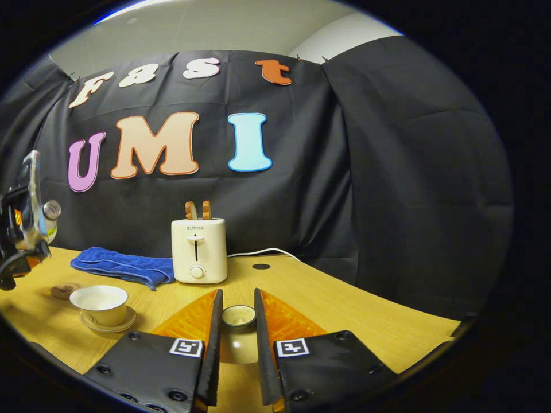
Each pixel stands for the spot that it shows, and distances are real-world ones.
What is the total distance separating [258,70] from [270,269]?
3.586 ft

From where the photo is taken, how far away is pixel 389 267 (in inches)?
22.39

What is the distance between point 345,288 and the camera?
35.1cm

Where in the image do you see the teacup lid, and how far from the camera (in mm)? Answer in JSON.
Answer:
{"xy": [239, 338], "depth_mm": 89}

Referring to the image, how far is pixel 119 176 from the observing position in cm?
55.5

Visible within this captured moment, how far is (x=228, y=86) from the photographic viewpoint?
0.713 m

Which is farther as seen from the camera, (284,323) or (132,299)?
(132,299)

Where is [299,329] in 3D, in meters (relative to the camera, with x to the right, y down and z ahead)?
(0.018, 0.078, 0.083)

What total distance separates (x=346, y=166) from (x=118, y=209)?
101.9cm

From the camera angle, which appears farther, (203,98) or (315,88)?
(315,88)

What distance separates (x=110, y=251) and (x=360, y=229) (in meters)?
0.933

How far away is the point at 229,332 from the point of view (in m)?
0.094

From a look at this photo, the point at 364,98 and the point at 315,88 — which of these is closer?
the point at 364,98

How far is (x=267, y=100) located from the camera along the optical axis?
0.756 m

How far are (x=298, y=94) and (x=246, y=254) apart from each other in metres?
0.911

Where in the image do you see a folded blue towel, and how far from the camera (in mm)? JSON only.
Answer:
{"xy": [122, 267], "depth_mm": 325}

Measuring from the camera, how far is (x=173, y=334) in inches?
2.48

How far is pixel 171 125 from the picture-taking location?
62.6cm

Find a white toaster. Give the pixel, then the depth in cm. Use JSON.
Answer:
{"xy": [196, 249], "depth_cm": 37.3}

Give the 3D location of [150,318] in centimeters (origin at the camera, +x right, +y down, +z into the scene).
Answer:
(-19.2, 21.1, 19.5)
